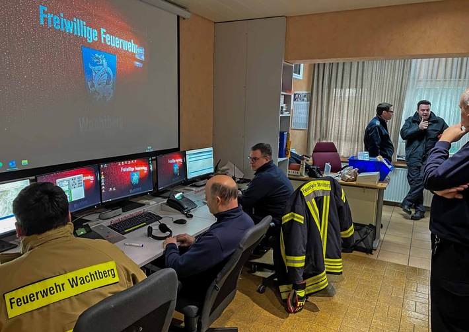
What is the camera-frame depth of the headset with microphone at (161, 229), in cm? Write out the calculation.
Edges: (146, 231), (172, 231)
Real span parallel to the image plane ≈ 17.8 cm
Span in pixels = 172 - 146 = 26 px
Focal length ≈ 330 px
Depth = focal length × real span / span in pixels = 330 × 17.8 / 26 = 225.9 cm
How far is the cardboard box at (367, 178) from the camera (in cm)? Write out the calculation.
Edges: (356, 178), (379, 178)
Real span parallel to the image plane ≈ 26.8 cm
Span in pixels = 379 - 356 = 23 px
Depth = focal length × real span / span in pixels = 330 × 26.8 / 23 = 384.5 cm
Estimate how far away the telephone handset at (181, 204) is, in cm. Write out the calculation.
Edges: (169, 195), (189, 212)
Real span parallel to the image plane ≈ 22.6 cm
Span in pixels = √((189 - 169)² + (212 - 195)²) = 26 px
Depth = focal length × real span / span in pixels = 330 × 22.6 / 26 = 286.8 cm
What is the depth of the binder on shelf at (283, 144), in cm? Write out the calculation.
Edges: (283, 131), (282, 157)
Real span parallel to the image plane ≈ 33.7 cm
Span in pixels = √((283 - 282)² + (157 - 131)²) = 26 px
Depth = focal length × real span / span in pixels = 330 × 33.7 / 26 = 427.7 cm
